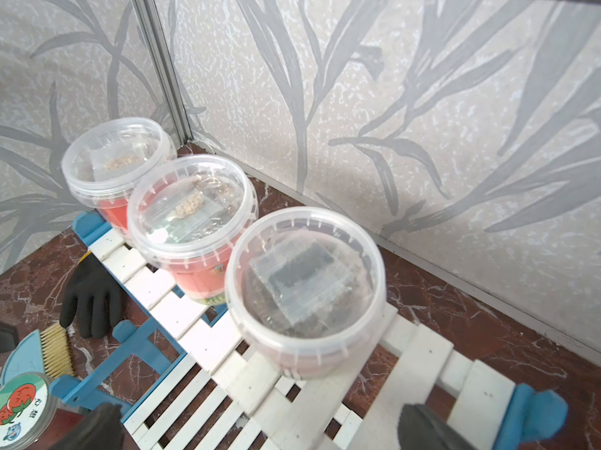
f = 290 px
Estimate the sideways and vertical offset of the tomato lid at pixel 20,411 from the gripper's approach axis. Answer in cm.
Shift 29.2 cm left and 23.3 cm down.
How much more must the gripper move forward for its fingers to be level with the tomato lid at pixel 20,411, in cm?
Approx. 16.8 cm.
